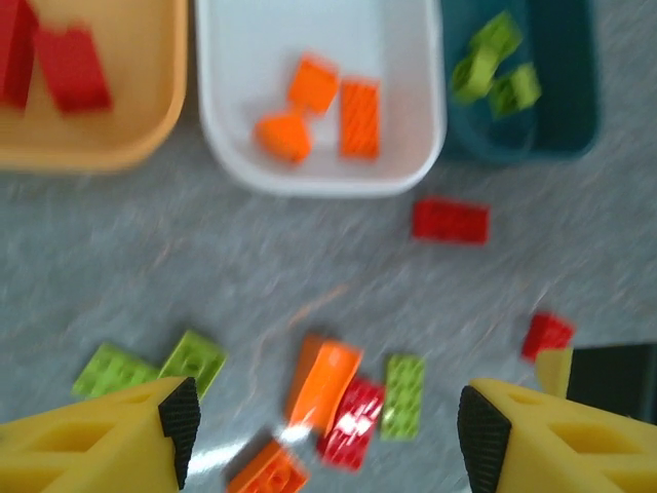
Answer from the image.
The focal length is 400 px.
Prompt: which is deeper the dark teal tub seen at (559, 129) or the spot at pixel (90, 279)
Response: The dark teal tub seen at (559, 129) is deeper.

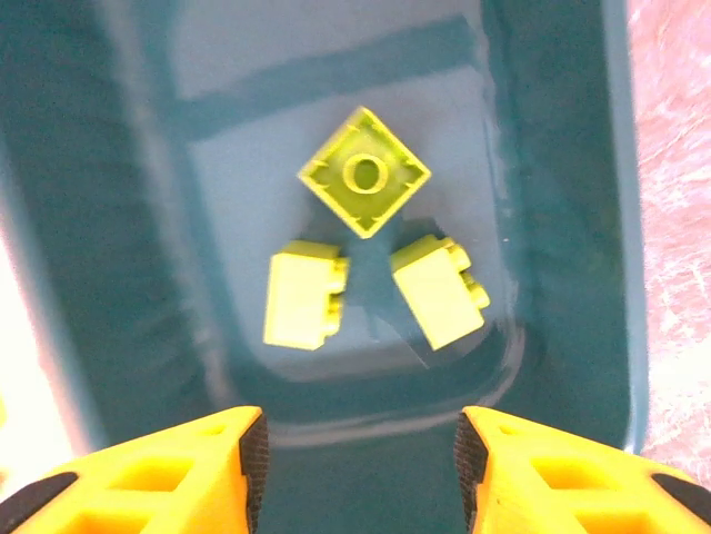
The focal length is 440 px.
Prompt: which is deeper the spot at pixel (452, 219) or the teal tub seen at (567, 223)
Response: The spot at pixel (452, 219) is deeper.

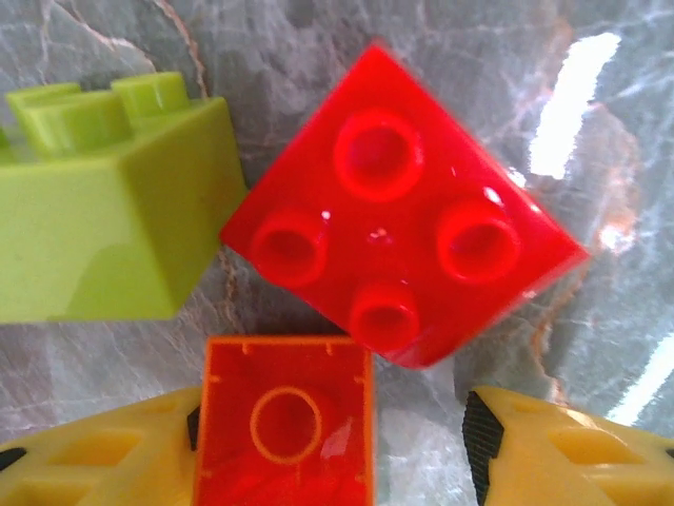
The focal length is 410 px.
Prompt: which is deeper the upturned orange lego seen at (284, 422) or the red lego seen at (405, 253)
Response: The upturned orange lego is deeper.

